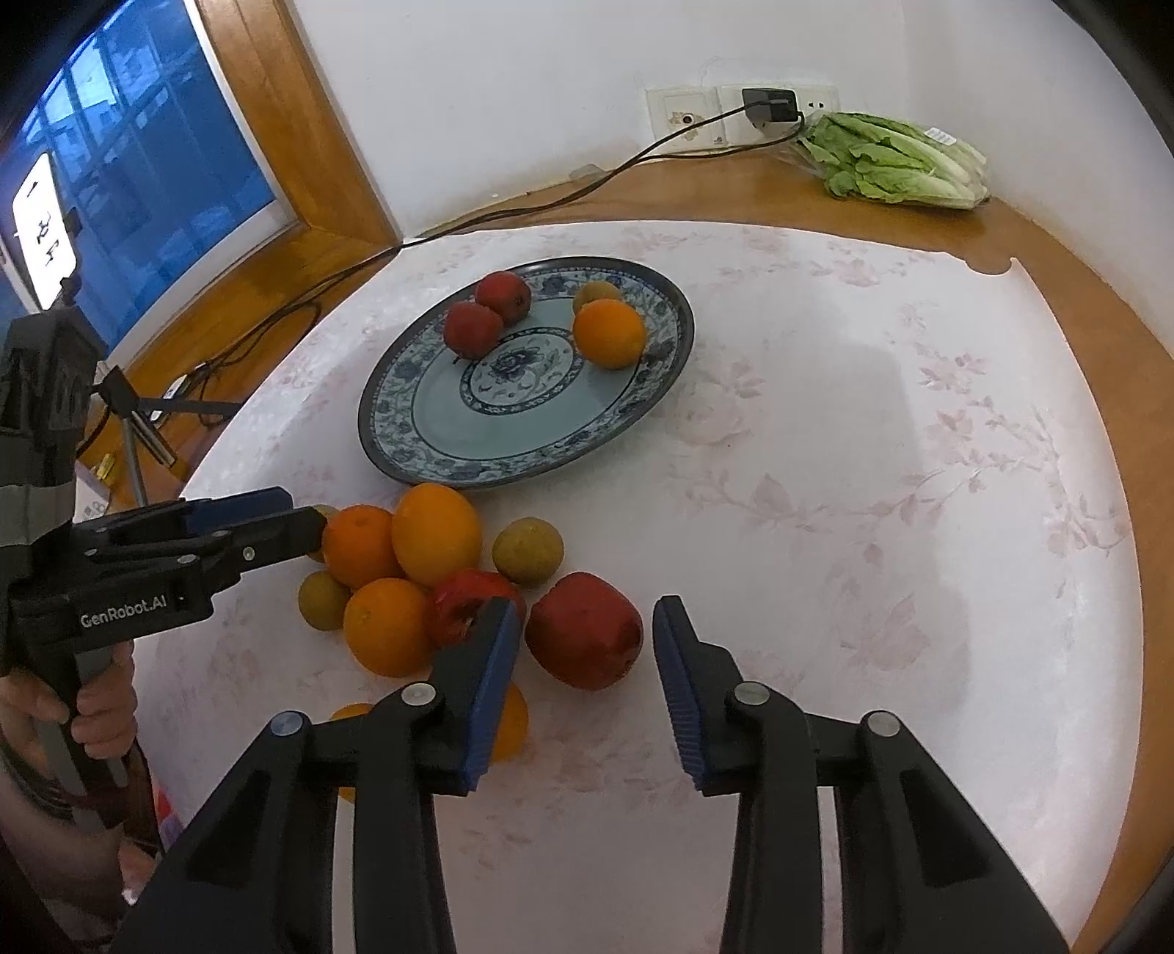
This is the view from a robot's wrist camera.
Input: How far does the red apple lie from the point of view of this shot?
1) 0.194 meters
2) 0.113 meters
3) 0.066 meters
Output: 2
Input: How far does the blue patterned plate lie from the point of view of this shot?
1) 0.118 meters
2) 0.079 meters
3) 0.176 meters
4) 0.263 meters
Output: 3
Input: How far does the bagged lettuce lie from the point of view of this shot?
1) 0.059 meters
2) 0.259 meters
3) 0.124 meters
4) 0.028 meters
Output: 2
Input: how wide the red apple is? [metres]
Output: 0.032 meters.
